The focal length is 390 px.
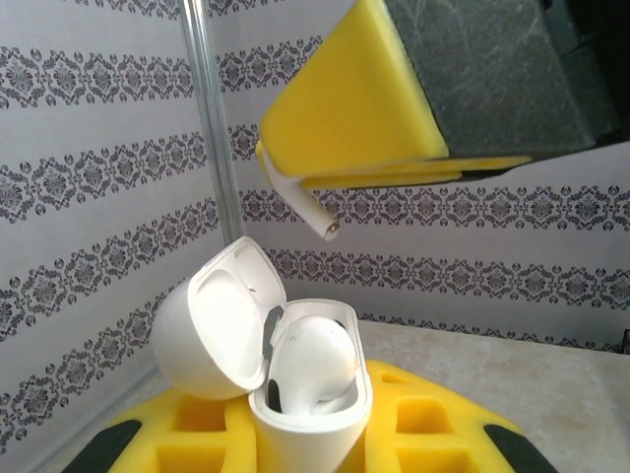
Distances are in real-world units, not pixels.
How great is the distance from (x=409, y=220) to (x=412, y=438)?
2.195 feet

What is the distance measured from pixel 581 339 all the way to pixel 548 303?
0.08 m

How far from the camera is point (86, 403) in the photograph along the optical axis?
1.893 ft

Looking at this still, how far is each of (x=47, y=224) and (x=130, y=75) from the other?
27.6 centimetres

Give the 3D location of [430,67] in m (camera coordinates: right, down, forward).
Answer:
(0.023, -0.032, 0.072)

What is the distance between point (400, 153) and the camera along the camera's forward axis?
75 mm

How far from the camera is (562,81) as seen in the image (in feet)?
0.25

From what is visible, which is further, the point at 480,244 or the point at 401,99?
the point at 480,244

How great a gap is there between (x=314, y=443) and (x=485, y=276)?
0.69 m

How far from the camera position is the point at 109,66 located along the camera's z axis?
0.59 m

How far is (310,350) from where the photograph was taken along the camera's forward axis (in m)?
0.06

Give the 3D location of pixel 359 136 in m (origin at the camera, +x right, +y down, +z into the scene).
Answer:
(0.010, -0.021, 0.078)

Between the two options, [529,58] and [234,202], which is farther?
[234,202]

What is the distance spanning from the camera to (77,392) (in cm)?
56.4

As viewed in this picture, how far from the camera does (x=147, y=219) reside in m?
0.67

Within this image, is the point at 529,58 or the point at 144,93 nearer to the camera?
the point at 529,58

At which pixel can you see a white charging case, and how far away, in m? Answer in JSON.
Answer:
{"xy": [310, 424], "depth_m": 0.058}

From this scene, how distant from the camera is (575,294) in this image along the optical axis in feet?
2.06
